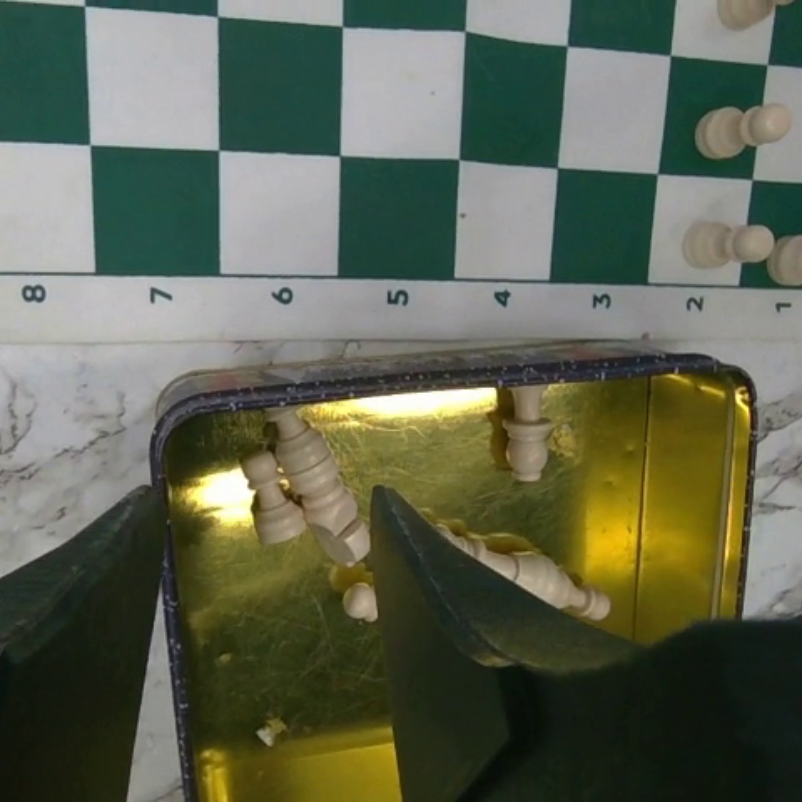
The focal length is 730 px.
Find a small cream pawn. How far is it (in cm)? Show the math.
Pixel: (719, 243)
Endpoints: (684, 245), (774, 245)
Size in pixels = 774 - 684 = 90 px
Physical size ≈ 2.7 cm
Depth = focal length × physical size / size in pixels = 730 × 2.7 / 90 = 21.9 cm
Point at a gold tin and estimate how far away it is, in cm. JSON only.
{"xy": [630, 510], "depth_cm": 26.2}
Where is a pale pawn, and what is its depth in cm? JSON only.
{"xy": [734, 129], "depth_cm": 23.2}
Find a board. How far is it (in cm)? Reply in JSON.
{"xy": [177, 167], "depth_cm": 21.3}
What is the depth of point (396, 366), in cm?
20.6
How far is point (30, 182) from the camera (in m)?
0.207
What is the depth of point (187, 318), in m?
0.223
